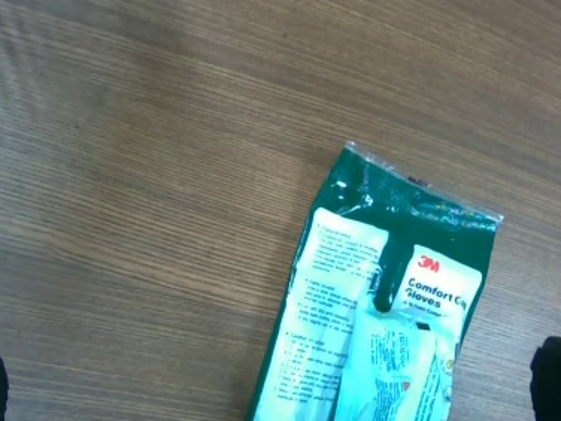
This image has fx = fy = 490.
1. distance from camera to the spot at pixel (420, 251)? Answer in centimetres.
32.0 cm
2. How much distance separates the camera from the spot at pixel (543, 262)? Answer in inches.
14.2 in
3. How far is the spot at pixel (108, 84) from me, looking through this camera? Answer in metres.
0.281 m
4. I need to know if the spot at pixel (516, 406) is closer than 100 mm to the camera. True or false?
false
